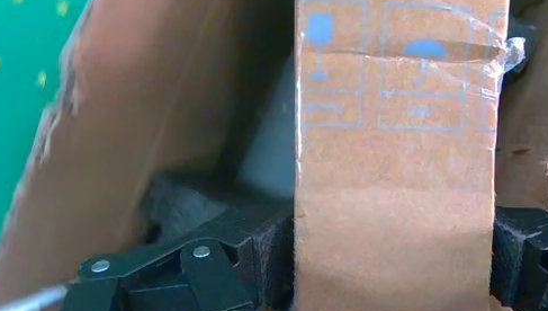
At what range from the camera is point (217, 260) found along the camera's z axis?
10.7cm

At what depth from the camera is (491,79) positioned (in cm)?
11.1

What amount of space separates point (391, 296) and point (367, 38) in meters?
0.064

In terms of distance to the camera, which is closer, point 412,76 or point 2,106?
point 412,76

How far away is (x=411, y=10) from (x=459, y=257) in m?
0.061

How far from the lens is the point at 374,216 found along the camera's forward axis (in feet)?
0.389

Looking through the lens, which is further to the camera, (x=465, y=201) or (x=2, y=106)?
(x=2, y=106)

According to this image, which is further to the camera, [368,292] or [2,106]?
[2,106]

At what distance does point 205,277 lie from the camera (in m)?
0.101

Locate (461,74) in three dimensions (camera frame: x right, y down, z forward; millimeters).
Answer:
(45, -19, 112)

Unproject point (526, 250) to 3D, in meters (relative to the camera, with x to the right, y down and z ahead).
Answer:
(0.060, 0.023, 0.108)

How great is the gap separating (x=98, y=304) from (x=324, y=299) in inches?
2.06

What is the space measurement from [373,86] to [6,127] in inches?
21.37

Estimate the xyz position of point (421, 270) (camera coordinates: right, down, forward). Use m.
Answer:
(0.037, 0.029, 0.118)

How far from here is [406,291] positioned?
11.9 cm

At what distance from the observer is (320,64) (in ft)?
0.383

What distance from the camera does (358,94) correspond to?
0.116 metres

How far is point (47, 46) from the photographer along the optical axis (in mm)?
552

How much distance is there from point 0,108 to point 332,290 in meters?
0.541

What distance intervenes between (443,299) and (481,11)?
7.1cm

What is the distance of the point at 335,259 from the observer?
121mm
